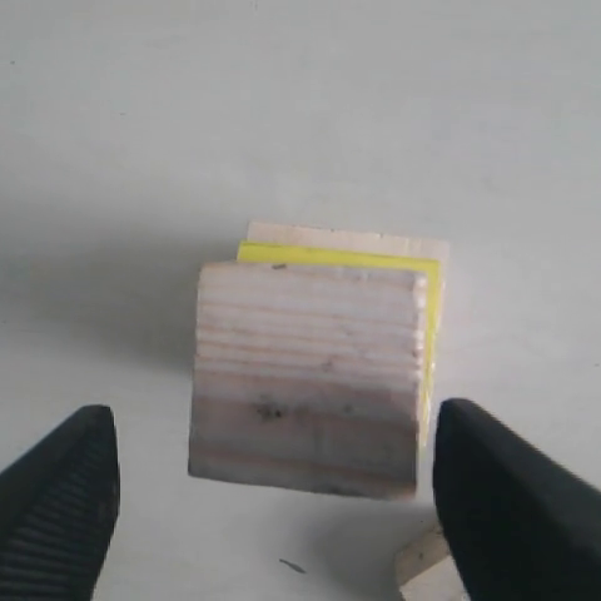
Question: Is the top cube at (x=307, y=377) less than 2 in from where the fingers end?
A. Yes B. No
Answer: A.

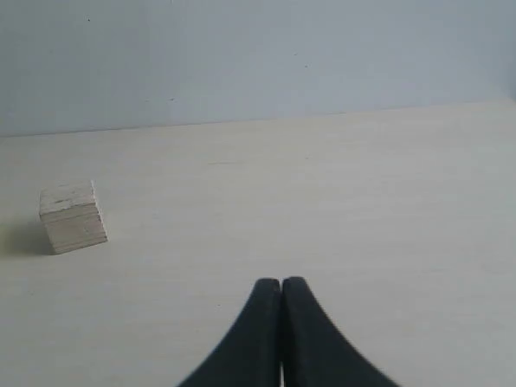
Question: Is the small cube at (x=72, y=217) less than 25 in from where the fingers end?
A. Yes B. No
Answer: A.

